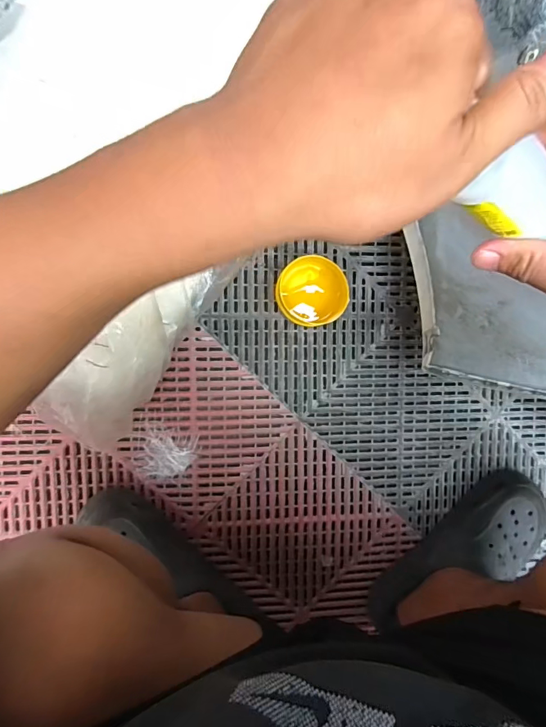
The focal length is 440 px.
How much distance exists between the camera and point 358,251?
573mm

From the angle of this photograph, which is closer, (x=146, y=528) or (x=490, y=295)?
(x=490, y=295)

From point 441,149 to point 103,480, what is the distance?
1.856 feet

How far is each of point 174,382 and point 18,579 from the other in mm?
352

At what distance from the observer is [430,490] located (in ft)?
2.007

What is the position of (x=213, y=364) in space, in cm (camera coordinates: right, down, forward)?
(-7.5, 0.2, 57.7)

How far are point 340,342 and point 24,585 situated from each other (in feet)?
1.432

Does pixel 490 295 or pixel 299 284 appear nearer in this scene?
pixel 490 295

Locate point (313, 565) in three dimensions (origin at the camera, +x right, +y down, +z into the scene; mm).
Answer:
(60, 285, 613)

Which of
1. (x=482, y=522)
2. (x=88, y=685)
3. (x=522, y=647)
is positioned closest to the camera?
(x=88, y=685)

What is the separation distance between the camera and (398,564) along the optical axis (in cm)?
60.2

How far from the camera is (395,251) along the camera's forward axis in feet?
1.886

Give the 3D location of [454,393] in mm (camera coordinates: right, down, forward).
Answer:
(258, 42, 602)

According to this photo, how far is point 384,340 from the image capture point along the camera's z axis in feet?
1.924

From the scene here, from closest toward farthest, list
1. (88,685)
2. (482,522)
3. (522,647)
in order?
(88,685) → (522,647) → (482,522)

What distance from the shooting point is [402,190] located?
0.157m

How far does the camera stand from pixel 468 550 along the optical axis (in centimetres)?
53.5

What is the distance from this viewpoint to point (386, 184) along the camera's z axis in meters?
0.155

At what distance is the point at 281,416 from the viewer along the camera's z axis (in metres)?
0.591

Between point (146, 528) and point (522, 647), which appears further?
point (146, 528)

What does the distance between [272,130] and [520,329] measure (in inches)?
18.21

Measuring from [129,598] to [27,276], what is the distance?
0.208 metres

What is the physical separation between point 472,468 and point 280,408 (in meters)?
0.293
